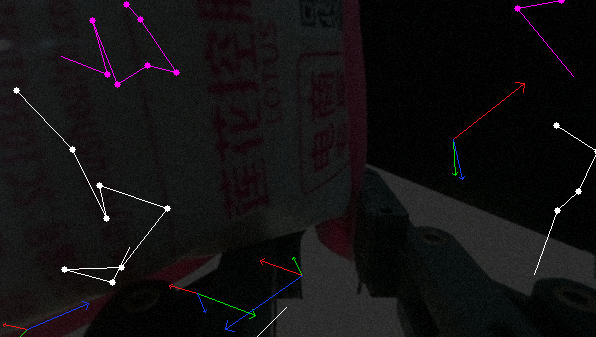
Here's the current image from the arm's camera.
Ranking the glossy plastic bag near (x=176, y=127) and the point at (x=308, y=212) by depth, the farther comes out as the point at (x=308, y=212).
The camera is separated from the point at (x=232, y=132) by 2 in.
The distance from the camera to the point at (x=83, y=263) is 2 in.
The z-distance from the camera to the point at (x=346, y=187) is 3 in.
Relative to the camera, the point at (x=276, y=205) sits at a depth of 3 in.
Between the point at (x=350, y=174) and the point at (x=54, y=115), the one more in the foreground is the point at (x=54, y=115).
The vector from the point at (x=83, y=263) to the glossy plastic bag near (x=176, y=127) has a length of 1 in.
